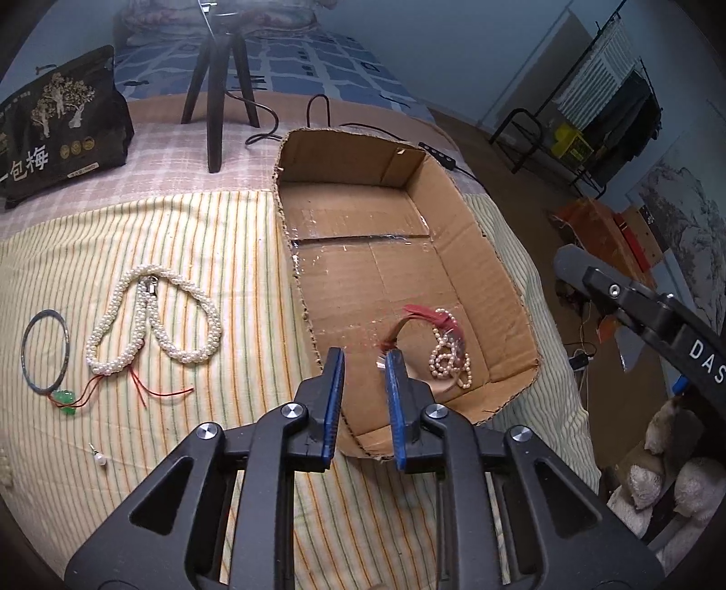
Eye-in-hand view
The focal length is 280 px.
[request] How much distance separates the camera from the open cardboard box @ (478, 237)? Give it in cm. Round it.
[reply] 25
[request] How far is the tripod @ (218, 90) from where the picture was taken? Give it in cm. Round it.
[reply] 20
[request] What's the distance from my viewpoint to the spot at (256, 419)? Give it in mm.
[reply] 159
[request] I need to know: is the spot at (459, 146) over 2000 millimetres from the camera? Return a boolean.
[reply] false
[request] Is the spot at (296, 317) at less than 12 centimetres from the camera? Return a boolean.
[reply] false
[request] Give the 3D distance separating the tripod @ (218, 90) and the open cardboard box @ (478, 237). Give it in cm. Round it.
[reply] 30
